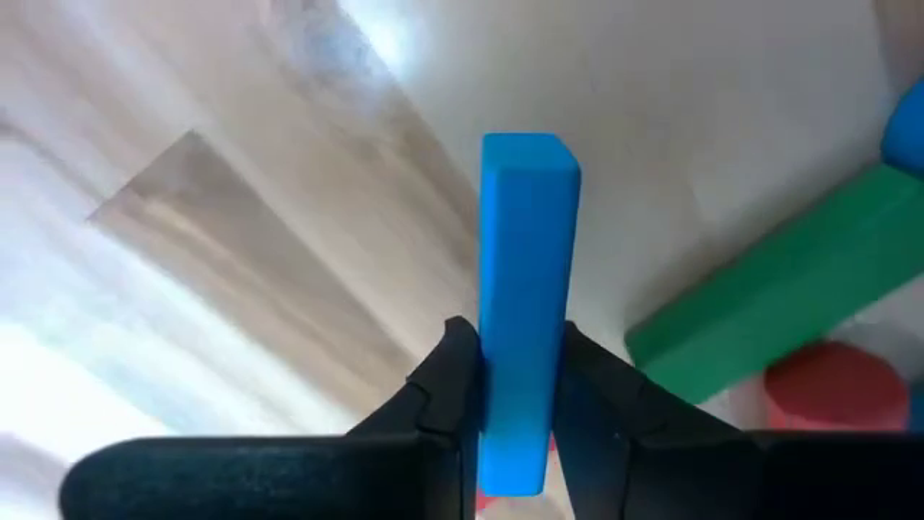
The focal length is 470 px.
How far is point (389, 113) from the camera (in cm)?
10.0
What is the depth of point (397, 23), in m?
0.090
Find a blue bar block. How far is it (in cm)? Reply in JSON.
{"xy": [530, 171], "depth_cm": 6.8}
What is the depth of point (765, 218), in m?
0.115
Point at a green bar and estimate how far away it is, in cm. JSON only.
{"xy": [842, 254], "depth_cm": 10.2}
